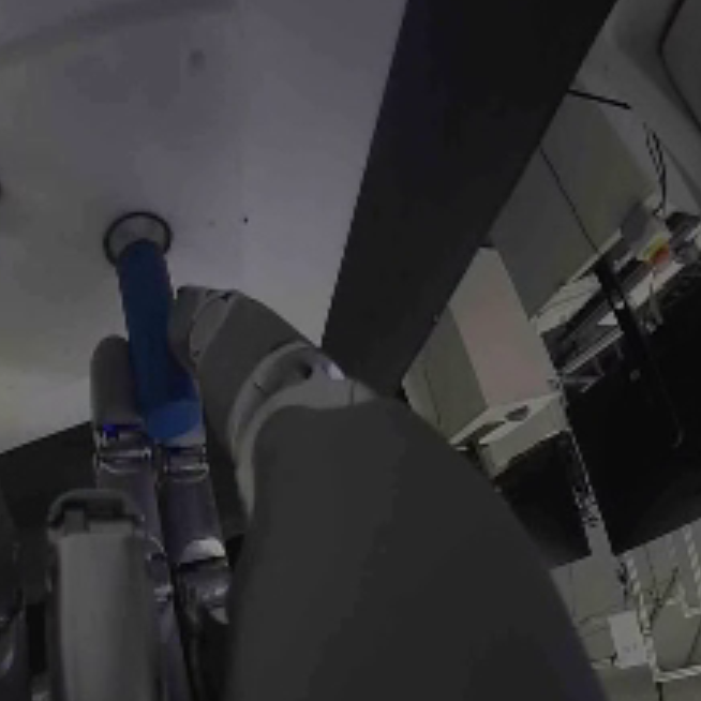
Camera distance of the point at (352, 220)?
0.184 m
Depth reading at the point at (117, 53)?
0.087 m
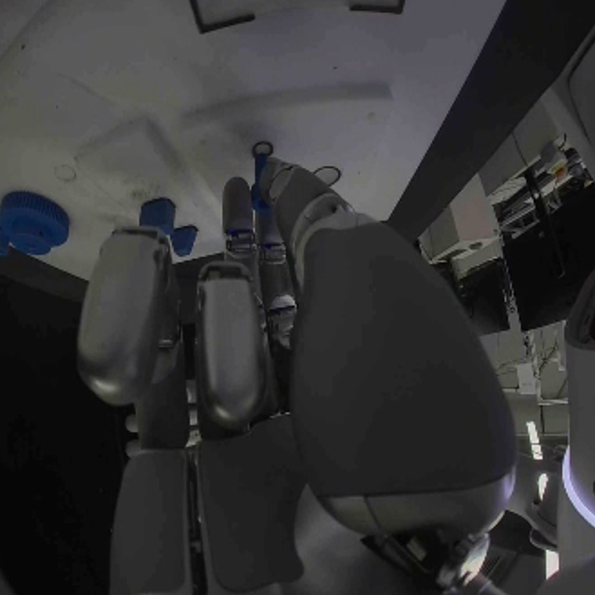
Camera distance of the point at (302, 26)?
0.072 m
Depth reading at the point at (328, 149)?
0.136 m
